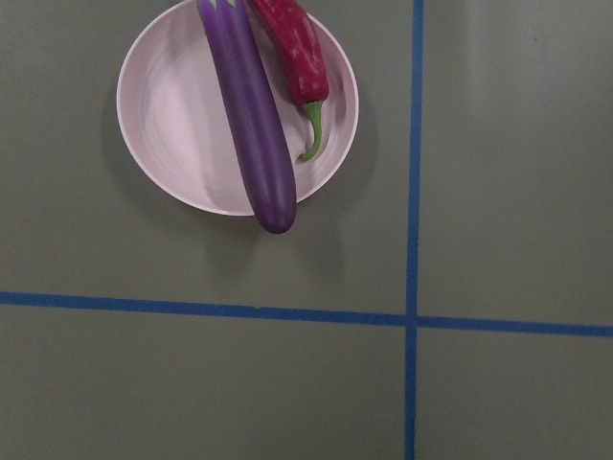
**If I'm looking through this camera, how far away is the surface at 536,288?
A) 9.1in
B) 16.0in**
B) 16.0in

**Could you estimate how far the surface at 101,103 is from the camera?
A) 29.5in
B) 15.3in
C) 56.8in**
B) 15.3in

**Need depth of the surface at 579,221 from the camera.
A) 11.4in
B) 5.5in
C) 16.4in
D) 7.9in**
C) 16.4in

**Can you tell how far the surface at 135,131 is from the camera?
A) 23.5in
B) 14.5in**
B) 14.5in

**Is the camera more than 20in away from the surface at 342,90?
A) Yes
B) No**
B) No

**the depth at the surface at 102,268?
A) 10.0in
B) 14.6in
C) 6.8in
D) 21.4in**
B) 14.6in

